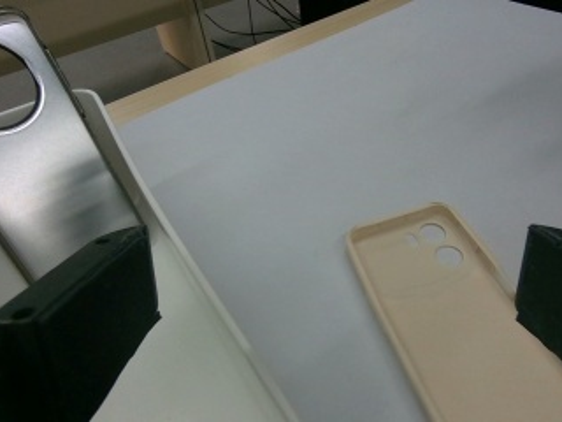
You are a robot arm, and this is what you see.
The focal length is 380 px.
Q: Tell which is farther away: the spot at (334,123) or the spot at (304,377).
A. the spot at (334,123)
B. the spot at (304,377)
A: A
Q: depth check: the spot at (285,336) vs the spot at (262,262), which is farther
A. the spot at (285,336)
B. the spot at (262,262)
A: B
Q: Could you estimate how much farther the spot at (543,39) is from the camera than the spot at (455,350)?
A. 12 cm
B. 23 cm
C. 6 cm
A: B
